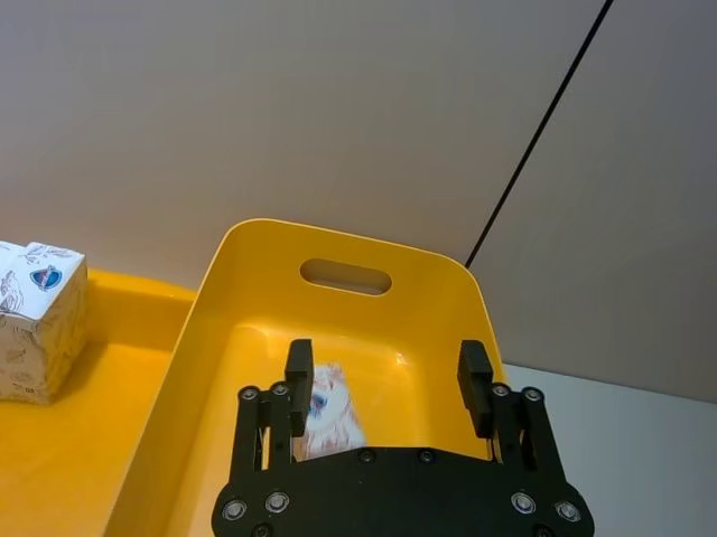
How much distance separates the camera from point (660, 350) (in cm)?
43.7

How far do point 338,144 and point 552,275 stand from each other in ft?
0.71

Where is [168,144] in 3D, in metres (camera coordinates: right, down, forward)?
(-0.137, -0.089, 0.312)

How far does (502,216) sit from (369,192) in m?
0.10

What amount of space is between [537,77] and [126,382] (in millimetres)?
363

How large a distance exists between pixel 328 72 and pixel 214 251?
0.18 meters

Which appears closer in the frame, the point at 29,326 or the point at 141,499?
the point at 141,499

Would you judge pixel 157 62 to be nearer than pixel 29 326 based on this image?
No

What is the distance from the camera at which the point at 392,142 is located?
305mm

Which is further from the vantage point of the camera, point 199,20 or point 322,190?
point 322,190

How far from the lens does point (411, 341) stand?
423 millimetres

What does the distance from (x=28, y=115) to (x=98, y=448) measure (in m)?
0.24

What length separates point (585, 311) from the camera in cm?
40.6

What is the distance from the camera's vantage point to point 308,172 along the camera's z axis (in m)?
0.32

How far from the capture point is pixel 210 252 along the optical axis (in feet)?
1.24

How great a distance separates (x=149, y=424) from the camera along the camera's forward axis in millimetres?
214

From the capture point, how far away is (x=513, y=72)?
270mm

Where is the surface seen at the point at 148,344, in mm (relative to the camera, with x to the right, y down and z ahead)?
(-173, 62, 358)

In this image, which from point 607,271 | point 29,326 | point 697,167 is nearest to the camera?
point 29,326

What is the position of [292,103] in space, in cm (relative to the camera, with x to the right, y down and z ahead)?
(-4.4, -10.9, 28.9)

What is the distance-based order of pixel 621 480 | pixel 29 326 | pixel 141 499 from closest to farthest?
pixel 141 499 < pixel 29 326 < pixel 621 480

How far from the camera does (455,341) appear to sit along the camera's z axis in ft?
1.19

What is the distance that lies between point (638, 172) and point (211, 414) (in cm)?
36.2
